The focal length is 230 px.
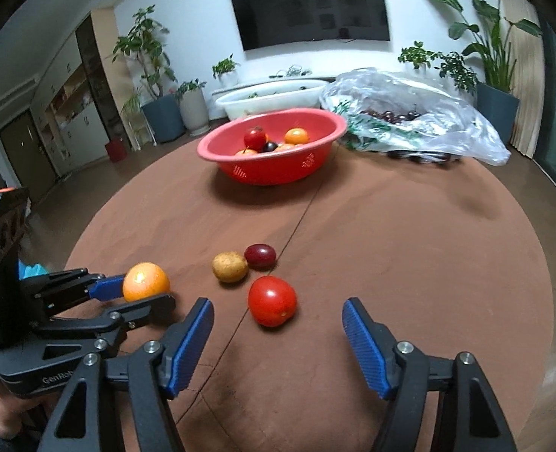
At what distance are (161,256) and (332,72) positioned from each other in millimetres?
2150

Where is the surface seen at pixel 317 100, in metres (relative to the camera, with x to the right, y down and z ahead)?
(0.071, -0.229, 0.374)

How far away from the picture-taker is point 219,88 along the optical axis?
2.013 metres

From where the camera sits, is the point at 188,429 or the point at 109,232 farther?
the point at 109,232

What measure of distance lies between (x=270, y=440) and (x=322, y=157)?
0.272m

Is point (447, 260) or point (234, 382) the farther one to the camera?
point (447, 260)

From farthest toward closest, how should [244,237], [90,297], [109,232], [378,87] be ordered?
[378,87], [109,232], [244,237], [90,297]

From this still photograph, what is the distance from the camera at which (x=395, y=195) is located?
229 millimetres

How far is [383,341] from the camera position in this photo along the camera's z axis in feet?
0.247

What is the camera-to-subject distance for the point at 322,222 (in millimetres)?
216

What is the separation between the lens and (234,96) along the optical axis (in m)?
0.471

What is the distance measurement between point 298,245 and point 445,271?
129mm

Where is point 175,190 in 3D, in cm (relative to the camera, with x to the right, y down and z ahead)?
(-15.4, -5.5, 32.4)

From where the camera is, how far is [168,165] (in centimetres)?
41.9

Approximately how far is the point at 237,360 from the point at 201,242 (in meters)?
0.129

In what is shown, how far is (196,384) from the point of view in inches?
4.64

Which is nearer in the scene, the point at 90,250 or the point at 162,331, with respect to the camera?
the point at 162,331

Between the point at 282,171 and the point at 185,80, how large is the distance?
2.505m

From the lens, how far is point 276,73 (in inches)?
74.46

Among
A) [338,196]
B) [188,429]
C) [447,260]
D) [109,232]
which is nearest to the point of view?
[188,429]

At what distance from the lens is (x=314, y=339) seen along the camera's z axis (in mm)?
134

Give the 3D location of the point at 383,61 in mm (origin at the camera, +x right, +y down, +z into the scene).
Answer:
(937, -1497, 1528)

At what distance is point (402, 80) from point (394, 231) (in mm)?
274
